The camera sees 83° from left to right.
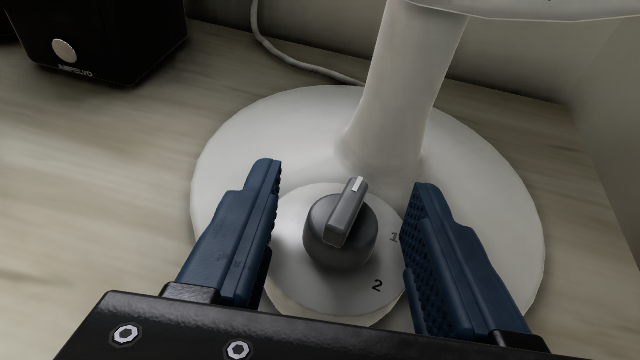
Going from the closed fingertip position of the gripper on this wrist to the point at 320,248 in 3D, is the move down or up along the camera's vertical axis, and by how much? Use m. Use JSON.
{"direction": "down", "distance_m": 0.019}

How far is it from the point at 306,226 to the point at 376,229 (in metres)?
0.029

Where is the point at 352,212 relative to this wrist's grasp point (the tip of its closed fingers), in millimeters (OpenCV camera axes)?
(3, 4, -13)

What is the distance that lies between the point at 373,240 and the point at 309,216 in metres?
0.028

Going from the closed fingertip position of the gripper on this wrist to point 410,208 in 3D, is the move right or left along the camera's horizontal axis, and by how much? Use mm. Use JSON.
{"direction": "right", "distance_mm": 27}

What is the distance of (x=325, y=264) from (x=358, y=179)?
37mm

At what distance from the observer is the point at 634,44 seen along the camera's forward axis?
30.6 centimetres

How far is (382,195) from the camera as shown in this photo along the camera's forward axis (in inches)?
7.22

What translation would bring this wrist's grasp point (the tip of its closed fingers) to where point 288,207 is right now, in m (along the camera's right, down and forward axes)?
(-0.024, 0.005, 0.018)

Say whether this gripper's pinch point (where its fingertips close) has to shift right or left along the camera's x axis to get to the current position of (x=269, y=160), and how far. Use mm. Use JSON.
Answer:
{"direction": "left", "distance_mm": 29}

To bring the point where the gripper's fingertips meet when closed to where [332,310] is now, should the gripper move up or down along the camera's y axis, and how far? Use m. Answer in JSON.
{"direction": "down", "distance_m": 0.042}

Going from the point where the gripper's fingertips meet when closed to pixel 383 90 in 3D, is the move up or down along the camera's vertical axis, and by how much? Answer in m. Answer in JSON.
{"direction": "up", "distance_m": 0.048}

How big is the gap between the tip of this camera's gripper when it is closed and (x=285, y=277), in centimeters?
3.9

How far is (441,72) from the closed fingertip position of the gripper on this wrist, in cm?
6.8

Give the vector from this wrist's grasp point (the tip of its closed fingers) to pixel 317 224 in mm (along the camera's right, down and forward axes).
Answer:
(-11, 10, -6)

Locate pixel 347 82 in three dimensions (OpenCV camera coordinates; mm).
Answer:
(24, -84, 313)

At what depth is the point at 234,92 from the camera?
29.0cm

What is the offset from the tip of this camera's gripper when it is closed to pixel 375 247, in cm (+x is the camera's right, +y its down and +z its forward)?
(1.5, 2.2, 0.9)

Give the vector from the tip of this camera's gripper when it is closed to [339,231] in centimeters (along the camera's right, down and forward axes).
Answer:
(-0.2, 1.1, -2.0)

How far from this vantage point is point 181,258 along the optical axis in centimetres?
18.6
